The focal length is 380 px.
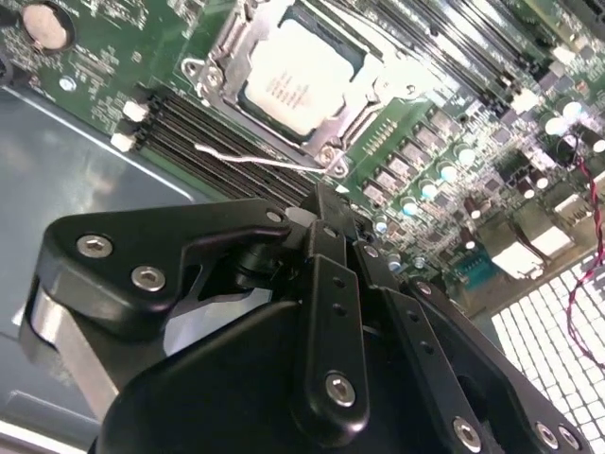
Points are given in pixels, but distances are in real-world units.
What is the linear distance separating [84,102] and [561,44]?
0.238m

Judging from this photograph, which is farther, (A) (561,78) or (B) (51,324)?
(A) (561,78)

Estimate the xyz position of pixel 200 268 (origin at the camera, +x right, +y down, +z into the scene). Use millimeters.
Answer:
(-25, 11, 93)

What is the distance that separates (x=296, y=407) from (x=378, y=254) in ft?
0.235

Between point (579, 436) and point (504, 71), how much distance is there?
0.153m

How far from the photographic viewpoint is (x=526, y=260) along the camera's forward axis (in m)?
0.203

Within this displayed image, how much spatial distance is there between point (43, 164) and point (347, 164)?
0.512 feet

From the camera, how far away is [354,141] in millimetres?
201

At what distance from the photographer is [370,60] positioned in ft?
0.570

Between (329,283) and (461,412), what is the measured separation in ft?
0.123

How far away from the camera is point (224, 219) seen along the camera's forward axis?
98mm

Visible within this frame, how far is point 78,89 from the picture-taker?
0.202 metres

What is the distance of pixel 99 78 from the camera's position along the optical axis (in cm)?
19.8

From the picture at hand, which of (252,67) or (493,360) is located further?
(252,67)

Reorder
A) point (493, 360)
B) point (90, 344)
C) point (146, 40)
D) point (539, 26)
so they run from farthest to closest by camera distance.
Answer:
point (146, 40)
point (539, 26)
point (493, 360)
point (90, 344)

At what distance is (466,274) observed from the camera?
0.244 metres

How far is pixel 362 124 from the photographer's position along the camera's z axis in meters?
0.194

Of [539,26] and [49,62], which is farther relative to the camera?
[49,62]

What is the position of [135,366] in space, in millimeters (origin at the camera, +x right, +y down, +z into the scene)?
(-29, 25, 65)

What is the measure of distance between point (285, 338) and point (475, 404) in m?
0.052

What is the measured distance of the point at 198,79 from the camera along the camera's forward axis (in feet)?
0.629

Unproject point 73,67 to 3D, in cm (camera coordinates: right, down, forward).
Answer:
(-12.1, -8.3, 19.6)

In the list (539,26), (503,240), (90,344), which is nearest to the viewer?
(90,344)
